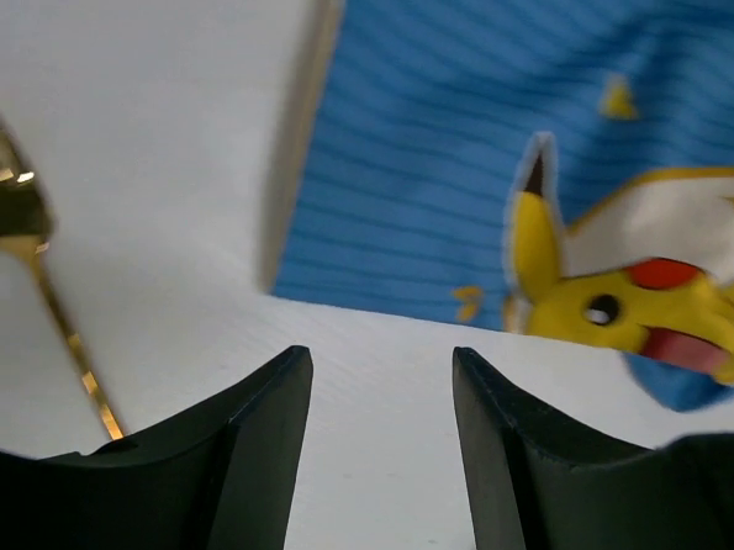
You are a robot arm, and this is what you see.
**sideways offset the gold fork vs gripper**
Left 120 mm.

**In the approach direction, what's the distance between the fingertips and the gold fork?**
~43 mm.

